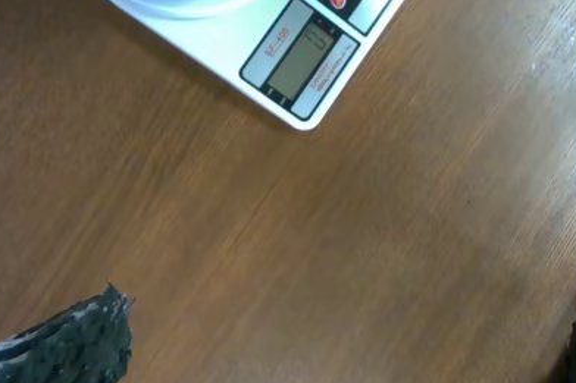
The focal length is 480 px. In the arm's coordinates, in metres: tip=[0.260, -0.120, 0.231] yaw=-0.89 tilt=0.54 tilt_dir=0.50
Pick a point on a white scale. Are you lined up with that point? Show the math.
White scale: at (279, 30)
Spot straight below the gripper: (319, 229)
Offset right in the image ≈ -0.030 m
Offset up in the image ≈ 0.133 m
Image right, in the arm's axes = (cos(yaw), sin(yaw)) = (cos(-0.89), sin(-0.89)) = (0.629, -0.777)
Image up, in the arm's axes = (-sin(yaw), cos(yaw)) = (0.777, 0.629)
Move = offset right × image right + offset up × image up = -0.030 × (0.629, -0.777) + 0.133 × (0.777, 0.629) = (0.084, 0.107) m
Goal = tip + move = (0.260, -0.120) + (0.084, 0.107) = (0.344, -0.013) m
Distance to move = √(0.084² + 0.107²) = 0.136 m
Lined up (within 0.02 m)? 0.136 ≥ 0.02, so no
